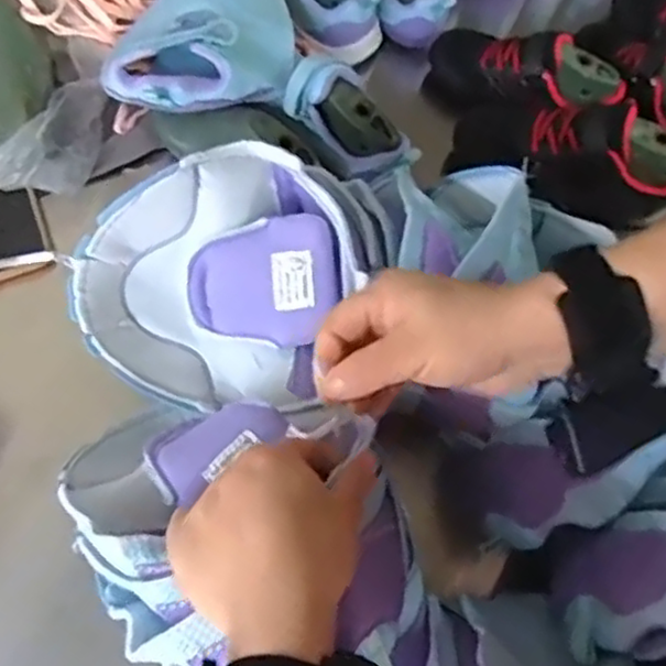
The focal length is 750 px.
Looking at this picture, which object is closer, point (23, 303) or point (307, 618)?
point (307, 618)

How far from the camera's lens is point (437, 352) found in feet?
1.17

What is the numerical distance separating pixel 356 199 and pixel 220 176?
3.44 inches

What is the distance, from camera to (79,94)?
597mm

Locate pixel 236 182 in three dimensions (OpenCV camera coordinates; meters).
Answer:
(-0.060, -0.094, 0.460)

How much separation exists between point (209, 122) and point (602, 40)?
0.35 metres

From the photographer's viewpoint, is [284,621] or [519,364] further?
[519,364]

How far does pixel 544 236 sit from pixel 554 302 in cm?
15.7

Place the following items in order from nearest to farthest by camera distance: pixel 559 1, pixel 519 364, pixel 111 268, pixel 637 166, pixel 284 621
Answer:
1. pixel 284 621
2. pixel 519 364
3. pixel 111 268
4. pixel 637 166
5. pixel 559 1

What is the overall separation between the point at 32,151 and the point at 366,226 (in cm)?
28.1

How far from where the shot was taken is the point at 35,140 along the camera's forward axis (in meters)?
0.56

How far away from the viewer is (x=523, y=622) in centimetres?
42.6

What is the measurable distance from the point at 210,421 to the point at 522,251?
0.20 metres

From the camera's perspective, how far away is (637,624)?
15.09 inches

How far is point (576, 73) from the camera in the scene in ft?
1.91

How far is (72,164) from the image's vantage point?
1.921 ft

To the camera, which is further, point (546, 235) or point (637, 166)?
point (637, 166)

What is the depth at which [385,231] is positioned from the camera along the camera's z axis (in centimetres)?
46.6

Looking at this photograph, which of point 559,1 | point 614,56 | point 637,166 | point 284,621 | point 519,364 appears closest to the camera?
point 284,621

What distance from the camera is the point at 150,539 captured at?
1.187 ft

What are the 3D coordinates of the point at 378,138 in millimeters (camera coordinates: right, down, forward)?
(33, -143, 543)

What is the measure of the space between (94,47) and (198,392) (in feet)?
1.15

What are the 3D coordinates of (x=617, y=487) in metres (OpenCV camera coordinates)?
(0.156, 0.084, 0.423)
